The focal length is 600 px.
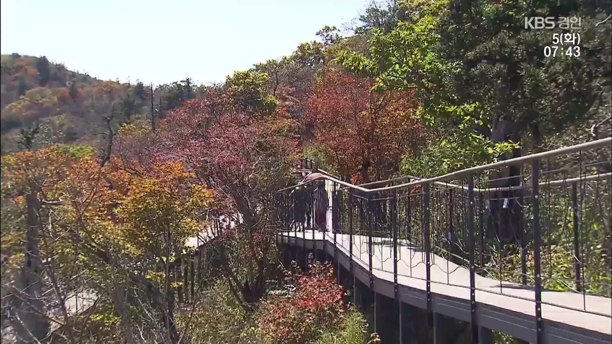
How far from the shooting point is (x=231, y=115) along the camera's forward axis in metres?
17.1

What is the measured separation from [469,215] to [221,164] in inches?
338

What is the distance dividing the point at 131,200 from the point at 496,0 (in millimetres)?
6422

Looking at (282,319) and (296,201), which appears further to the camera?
(296,201)

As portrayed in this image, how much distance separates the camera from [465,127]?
32.4ft

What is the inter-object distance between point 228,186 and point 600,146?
32.6 feet

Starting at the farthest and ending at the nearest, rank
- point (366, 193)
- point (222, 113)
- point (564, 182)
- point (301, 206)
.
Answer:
point (222, 113) → point (301, 206) → point (366, 193) → point (564, 182)

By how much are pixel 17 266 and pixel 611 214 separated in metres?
3.01

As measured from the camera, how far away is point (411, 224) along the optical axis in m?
6.66

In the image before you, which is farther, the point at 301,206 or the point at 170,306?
the point at 301,206

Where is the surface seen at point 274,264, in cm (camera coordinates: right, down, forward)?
(-66, 196, 1264)

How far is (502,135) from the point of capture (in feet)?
30.1

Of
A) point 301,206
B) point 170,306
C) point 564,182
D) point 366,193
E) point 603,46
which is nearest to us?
point 564,182

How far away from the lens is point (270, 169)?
1388cm

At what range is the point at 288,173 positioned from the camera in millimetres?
15086

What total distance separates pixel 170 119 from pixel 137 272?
9362 millimetres

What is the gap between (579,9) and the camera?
7.03 metres

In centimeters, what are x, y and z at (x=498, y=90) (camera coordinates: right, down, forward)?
(260, -110, 806)

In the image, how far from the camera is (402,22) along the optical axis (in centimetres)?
1112

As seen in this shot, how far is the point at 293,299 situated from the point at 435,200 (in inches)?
122

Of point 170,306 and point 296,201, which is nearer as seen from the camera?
point 170,306

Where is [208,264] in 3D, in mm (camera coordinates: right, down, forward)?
(-1975, 1879, 12070)

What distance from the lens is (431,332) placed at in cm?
646
